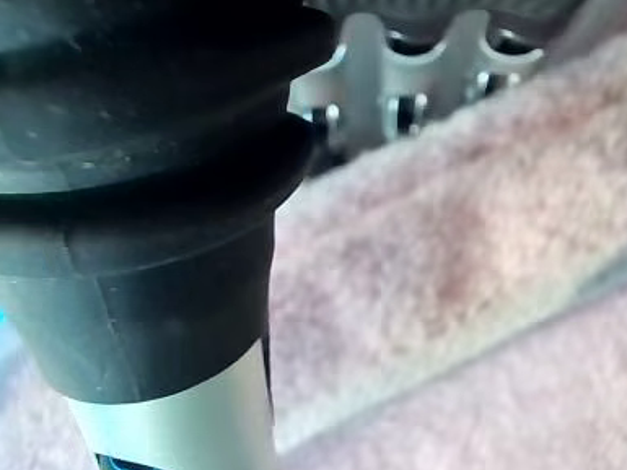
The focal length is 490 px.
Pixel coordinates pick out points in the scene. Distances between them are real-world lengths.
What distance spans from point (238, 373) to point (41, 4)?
5.0cm

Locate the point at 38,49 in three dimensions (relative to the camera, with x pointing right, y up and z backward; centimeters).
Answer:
(-2.3, 1.6, -4.4)

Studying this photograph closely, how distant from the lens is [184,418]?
0.229 ft

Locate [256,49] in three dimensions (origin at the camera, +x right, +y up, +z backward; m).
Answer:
(-0.006, 0.020, -0.054)

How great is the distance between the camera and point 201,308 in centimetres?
6.2

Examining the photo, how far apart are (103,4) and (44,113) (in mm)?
12

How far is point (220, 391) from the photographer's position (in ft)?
0.230

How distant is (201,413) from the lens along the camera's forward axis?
71 mm

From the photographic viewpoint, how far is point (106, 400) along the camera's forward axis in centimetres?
6.7

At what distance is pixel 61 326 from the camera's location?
6.2cm

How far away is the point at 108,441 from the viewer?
0.236 feet

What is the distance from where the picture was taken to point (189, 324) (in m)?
0.062

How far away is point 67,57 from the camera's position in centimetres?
4.5

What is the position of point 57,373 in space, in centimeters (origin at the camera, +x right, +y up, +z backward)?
(-3.2, -1.7, -6.6)
